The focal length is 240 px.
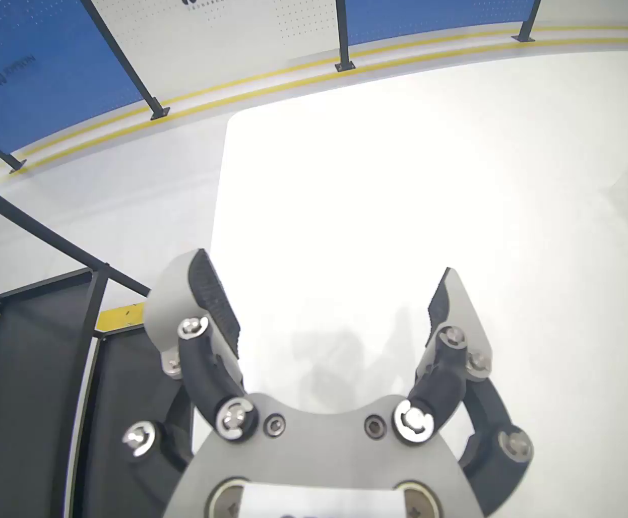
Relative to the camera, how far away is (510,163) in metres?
0.238

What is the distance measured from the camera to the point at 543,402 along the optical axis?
13.5 cm

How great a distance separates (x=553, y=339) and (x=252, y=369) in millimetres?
215

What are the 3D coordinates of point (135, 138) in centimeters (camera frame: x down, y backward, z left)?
(-76.5, -149.5, 113.5)

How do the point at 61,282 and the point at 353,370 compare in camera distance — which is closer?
the point at 353,370

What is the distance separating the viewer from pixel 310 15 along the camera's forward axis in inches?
50.99

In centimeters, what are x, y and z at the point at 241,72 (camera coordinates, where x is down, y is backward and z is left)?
(-116.7, -146.2, 45.5)

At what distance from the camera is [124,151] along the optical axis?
1442 mm

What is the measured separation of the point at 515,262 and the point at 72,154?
2343 mm

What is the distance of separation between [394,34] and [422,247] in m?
2.002

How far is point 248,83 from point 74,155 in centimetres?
123.6

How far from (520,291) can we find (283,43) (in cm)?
182.1

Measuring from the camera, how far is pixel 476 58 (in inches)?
60.53

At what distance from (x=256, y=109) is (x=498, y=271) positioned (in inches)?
14.83

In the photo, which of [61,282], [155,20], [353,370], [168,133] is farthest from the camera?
[168,133]

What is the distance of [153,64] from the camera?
1.282 metres

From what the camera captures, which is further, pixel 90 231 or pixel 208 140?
pixel 208 140

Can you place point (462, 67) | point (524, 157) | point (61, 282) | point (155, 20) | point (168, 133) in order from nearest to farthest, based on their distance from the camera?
point (524, 157), point (462, 67), point (61, 282), point (155, 20), point (168, 133)

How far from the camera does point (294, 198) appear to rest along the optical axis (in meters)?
0.259

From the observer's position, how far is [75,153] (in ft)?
5.030

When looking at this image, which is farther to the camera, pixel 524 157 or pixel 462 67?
pixel 462 67

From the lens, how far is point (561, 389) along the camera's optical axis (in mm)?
137

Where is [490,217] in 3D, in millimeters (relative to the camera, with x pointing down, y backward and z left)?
(-38, -211, -162)
